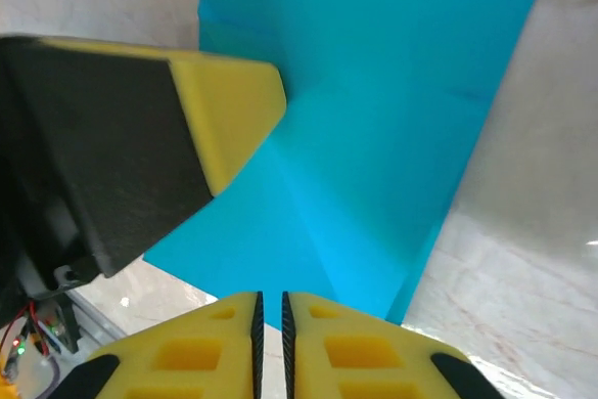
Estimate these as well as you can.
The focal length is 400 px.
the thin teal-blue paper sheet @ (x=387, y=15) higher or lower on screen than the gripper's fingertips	higher
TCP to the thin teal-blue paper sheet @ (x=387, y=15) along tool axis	1.4 inches
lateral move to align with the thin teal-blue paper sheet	1.1 inches right
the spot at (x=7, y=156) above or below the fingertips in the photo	above
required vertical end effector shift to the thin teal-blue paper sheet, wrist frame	2.4 inches up
